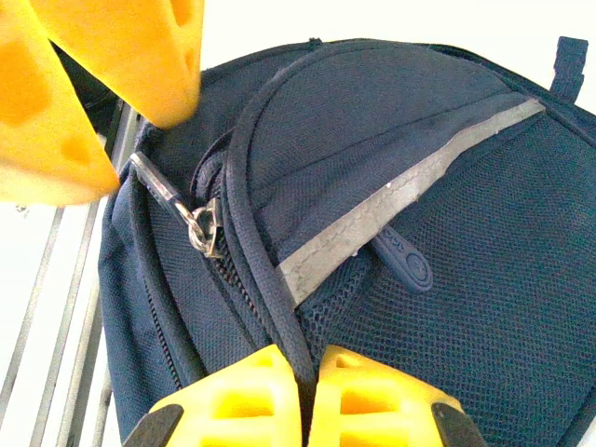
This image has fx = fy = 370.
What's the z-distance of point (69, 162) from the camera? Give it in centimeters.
6.4 centimeters.
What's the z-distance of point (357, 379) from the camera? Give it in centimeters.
7.3 centimeters.
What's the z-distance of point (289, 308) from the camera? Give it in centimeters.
7.5 centimeters.
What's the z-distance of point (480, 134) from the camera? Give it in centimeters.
16.3 centimeters.
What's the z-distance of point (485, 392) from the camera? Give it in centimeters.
12.5 centimeters.
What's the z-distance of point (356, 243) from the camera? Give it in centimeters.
8.9 centimeters.
